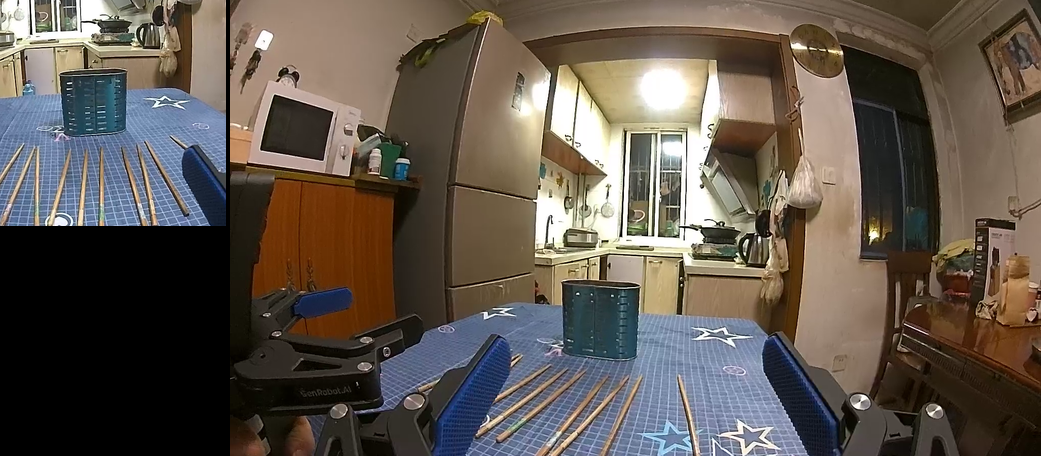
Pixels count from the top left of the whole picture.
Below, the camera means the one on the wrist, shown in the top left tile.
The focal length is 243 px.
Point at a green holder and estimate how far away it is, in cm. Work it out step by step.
Location: (94, 101)
Edges: (60, 104), (126, 99)
Size in pixels = √((126 - 60)² + (104 - 99)²) = 66 px
True size ≈ 14.8 cm
Depth = focal length · true size / size in pixels = 243 · 14.8 / 66 = 54.5 cm
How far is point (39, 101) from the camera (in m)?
0.826
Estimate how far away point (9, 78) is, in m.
2.139
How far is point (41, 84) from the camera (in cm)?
319.0
